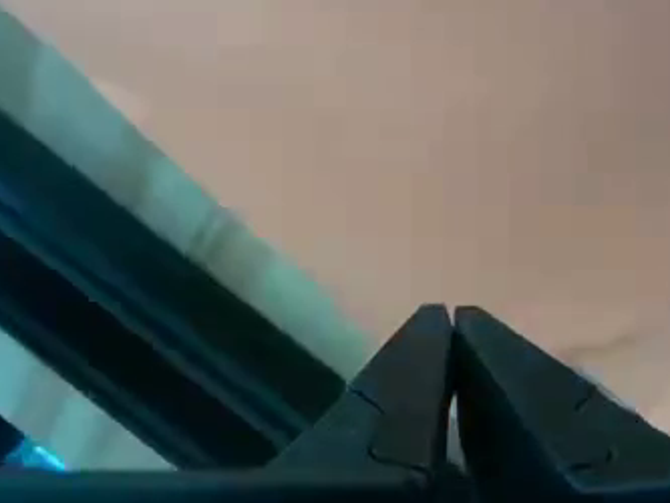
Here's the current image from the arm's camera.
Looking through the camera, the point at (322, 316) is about 7.8 inches away.
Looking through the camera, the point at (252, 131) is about 6.8 inches away.
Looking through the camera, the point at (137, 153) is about 7.7 inches away.
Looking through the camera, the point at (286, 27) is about 5.9 inches away.
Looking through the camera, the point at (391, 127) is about 6.0 inches away.
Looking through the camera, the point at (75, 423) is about 12.7 inches away.
